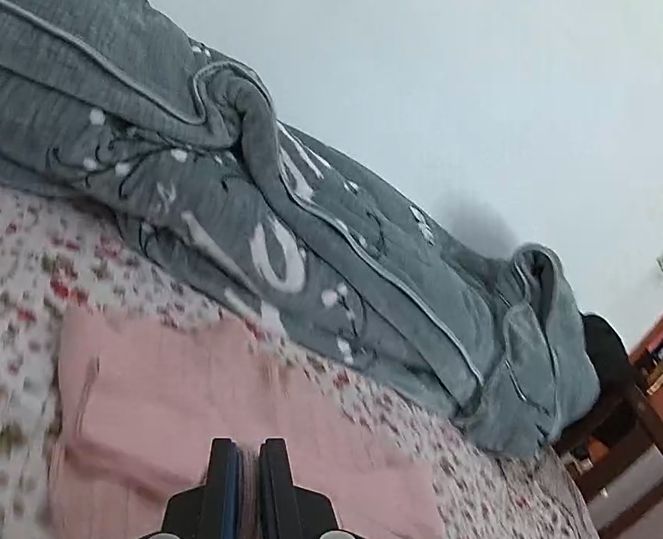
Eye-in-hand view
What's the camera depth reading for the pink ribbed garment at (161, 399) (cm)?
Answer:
31.9
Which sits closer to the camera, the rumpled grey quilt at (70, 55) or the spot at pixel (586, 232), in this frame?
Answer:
rumpled grey quilt at (70, 55)
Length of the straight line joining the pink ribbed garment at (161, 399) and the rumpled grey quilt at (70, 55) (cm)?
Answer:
35.3
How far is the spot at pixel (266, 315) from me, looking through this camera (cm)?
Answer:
58.2
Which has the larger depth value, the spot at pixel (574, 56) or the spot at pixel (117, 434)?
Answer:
spot at pixel (574, 56)
